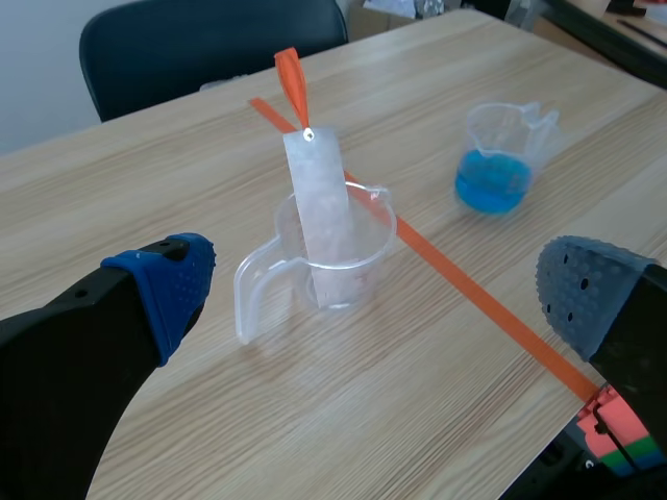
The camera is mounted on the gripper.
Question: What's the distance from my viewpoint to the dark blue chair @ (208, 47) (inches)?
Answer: 26.3 inches

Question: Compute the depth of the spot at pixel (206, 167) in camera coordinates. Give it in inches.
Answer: 18.9 inches

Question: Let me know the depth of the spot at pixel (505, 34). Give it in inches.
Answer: 29.2 inches

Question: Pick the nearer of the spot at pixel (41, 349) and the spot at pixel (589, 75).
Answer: The spot at pixel (41, 349)

